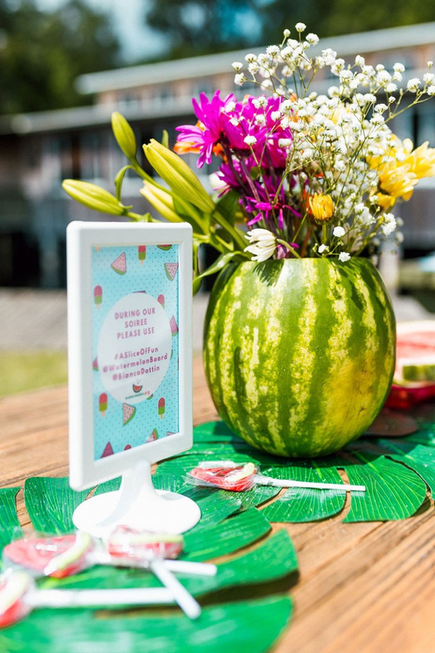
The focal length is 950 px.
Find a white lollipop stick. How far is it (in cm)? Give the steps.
Position in the image: (98, 597)
Endpoints: (25, 599), (172, 596)
Size in pixels = √((172 - 25)² + (599 - 596)²) = 147 px
Real size ≈ 9.0 cm
Distance from the camera = focal length × real size / size in pixels = 950 × 9.0 / 147 = 58.2 cm
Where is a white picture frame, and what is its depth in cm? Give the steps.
Position in the image: (127, 354)
Endpoints: (108, 527), (132, 224)
Size in pixels = √((132 - 108)² + (527 - 224)²) = 304 px
Real size ≈ 21.2 cm
Distance from the camera = focal length × real size / size in pixels = 950 × 21.2 / 304 = 66.2 cm
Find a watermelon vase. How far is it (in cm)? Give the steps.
Position in the image: (299, 352)
Endpoints: (279, 454), (319, 257)
Size in pixels = √((319 - 279)² + (454 - 257)²) = 201 px
Real size ≈ 16.5 cm
Distance from the camera = focal length × real size / size in pixels = 950 × 16.5 / 201 = 78.0 cm
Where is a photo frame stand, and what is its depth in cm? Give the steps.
Position in the image: (136, 507)
Endpoints: (75, 510), (196, 505)
Size in pixels = √((196 - 75)² + (510 - 505)²) = 121 px
Real size ≈ 8.7 cm
Distance from the camera = focal length × real size / size in pixels = 950 × 8.7 / 121 = 68.3 cm
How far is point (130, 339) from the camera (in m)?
0.671
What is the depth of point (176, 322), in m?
0.714
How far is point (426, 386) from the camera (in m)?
0.999
